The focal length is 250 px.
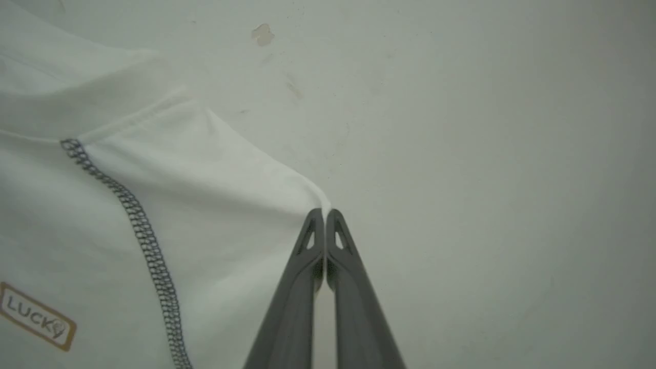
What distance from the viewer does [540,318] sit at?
224 millimetres

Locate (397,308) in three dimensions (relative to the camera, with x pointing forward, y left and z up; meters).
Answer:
(0.216, -0.062, -0.108)

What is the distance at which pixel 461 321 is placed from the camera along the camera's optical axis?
216 millimetres

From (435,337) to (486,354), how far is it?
5.3 centimetres

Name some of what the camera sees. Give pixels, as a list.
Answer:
- garment (123, 220)

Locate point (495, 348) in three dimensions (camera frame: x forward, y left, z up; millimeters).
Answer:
(223, -155, -150)

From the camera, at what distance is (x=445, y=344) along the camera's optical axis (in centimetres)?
22.2

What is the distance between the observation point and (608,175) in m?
0.22

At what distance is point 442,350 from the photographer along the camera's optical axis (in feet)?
0.73

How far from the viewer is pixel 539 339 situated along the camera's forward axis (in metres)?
0.23

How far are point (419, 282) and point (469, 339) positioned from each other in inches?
3.07

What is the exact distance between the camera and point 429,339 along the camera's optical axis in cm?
22.1

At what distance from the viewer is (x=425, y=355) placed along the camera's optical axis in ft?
0.74
